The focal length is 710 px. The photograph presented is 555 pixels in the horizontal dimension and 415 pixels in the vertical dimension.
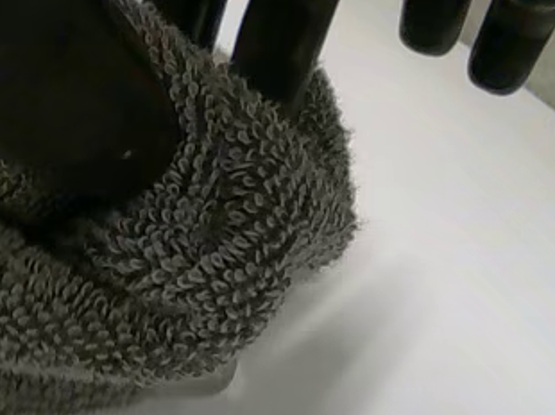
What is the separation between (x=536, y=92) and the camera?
652 millimetres

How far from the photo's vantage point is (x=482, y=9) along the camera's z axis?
25.82 inches

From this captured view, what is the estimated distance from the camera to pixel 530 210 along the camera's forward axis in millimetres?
475

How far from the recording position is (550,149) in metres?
0.56

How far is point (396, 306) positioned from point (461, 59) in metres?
0.34

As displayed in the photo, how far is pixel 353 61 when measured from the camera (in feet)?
1.70

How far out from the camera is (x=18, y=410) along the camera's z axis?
0.21 meters

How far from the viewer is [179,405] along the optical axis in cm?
24.8

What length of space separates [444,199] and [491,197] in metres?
0.04

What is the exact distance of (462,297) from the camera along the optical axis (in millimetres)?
371

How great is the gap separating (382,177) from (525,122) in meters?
0.21

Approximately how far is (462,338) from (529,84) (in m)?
0.38

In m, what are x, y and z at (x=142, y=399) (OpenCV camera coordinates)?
(-0.047, 0.068, 0.242)

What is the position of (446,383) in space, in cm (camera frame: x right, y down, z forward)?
(7.5, 7.9, 32.0)
